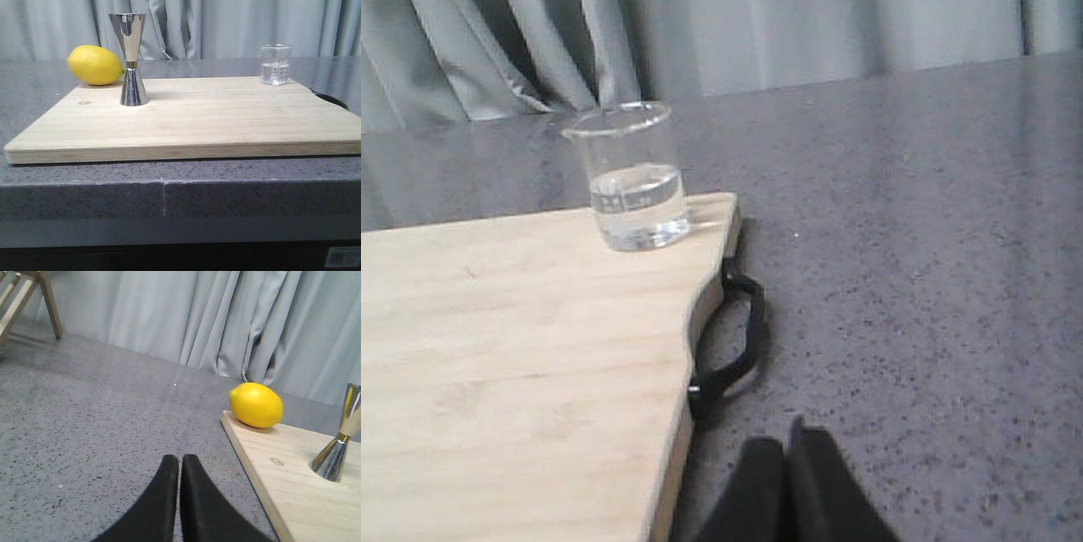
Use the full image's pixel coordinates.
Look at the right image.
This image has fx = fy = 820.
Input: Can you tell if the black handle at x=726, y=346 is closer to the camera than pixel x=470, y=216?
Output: yep
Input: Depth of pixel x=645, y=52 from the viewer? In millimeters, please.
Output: 772 millimeters
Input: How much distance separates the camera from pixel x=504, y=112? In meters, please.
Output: 0.798 meters
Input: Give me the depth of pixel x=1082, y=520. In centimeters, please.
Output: 22.2 centimeters
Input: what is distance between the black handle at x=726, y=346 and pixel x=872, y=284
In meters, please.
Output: 0.076 meters
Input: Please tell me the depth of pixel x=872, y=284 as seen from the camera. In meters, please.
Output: 0.368 meters
